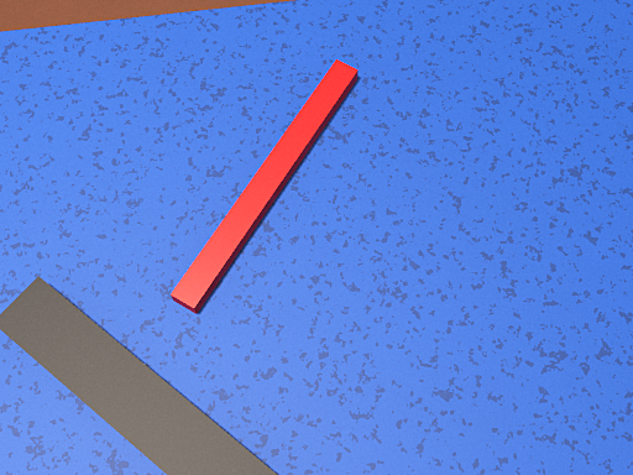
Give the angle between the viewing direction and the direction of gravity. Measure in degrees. 24°
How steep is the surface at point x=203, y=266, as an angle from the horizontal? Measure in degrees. 0°
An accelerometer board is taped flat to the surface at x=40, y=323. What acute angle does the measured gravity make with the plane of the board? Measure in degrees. 90°
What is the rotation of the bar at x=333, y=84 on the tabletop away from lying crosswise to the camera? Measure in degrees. 59°
